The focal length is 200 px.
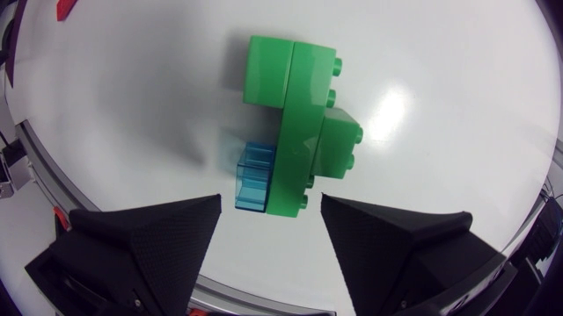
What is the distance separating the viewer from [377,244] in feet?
0.200

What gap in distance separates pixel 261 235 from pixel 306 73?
0.469 ft

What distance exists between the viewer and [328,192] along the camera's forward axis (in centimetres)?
14.3

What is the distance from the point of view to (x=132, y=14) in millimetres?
95

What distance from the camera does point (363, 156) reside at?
0.130m

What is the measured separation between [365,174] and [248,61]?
11.1cm

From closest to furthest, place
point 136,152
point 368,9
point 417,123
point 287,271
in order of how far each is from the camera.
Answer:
point 368,9, point 417,123, point 136,152, point 287,271

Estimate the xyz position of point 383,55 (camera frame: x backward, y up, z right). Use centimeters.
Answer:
(-10.1, 5.7, 6.8)

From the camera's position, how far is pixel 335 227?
0.314ft

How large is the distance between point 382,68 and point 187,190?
0.554 ft

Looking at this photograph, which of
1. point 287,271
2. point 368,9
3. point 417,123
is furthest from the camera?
point 287,271

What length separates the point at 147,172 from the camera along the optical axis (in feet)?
0.490

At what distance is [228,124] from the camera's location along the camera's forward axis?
0.127 meters

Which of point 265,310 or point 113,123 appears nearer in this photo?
point 113,123

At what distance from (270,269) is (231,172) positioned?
5.04 inches

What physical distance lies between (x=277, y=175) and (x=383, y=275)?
6.9 centimetres

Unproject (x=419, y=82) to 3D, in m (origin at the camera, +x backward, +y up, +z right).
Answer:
(-0.104, 0.044, 0.098)

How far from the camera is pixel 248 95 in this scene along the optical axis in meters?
0.086

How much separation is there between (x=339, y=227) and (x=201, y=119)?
0.106 m

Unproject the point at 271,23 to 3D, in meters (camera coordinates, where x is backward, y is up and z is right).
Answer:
(-0.099, 0.072, -0.002)

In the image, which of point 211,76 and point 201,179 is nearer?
point 211,76

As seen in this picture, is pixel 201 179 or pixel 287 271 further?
pixel 287 271

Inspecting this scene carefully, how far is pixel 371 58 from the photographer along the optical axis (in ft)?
0.336
